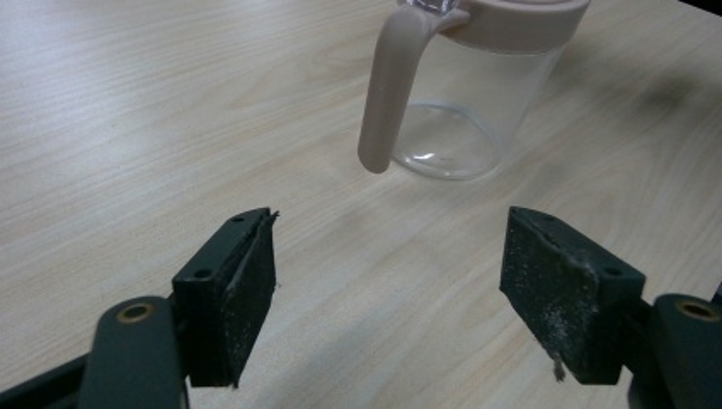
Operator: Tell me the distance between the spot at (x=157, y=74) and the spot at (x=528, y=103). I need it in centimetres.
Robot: 22.2 cm
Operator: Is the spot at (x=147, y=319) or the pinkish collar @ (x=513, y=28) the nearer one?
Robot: The spot at (x=147, y=319)
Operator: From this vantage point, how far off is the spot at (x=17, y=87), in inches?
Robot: 8.3 in
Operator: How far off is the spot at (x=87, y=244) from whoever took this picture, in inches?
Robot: 6.1 in
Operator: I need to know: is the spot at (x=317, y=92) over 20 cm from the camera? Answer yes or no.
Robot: Yes
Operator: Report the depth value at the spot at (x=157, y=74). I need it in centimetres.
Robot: 23.6 cm
